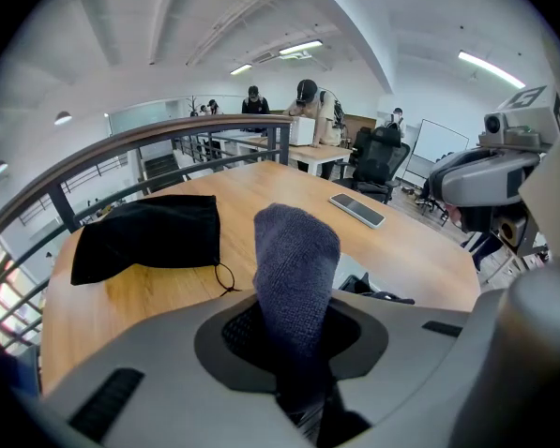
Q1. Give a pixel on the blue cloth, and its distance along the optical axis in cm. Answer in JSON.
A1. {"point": [295, 269], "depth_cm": 7.5}

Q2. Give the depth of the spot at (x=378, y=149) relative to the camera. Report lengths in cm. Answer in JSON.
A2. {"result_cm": 118.6}

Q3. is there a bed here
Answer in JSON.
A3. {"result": false}

